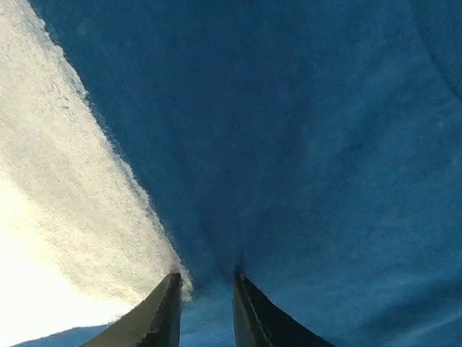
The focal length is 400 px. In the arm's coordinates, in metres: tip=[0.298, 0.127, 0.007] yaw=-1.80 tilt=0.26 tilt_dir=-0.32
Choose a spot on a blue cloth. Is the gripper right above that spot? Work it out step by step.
Blue cloth: at (324, 137)
Going straight down, the gripper lands at: (204, 283)
Error right in the image ≈ 0.037 m
Error up in the image ≈ 0.056 m
Image right, in the arm's axes = (cos(yaw), sin(yaw)) = (cos(-1.80), sin(-1.80)) = (-0.227, -0.974)
Image up, in the arm's axes = (-sin(yaw), cos(yaw)) = (0.974, -0.227)
Move = error right * image right + error up * image up = 0.037 * (-0.227, -0.974) + 0.056 * (0.974, -0.227) = (0.046, -0.049) m
Target = tip + move = (0.298, 0.127) + (0.046, -0.049) = (0.344, 0.078) m
Distance to move = sqrt(0.046^2 + (-0.049)^2) = 0.067 m
Lined up (within 0.02 m)? 0.067 >= 0.02, so no
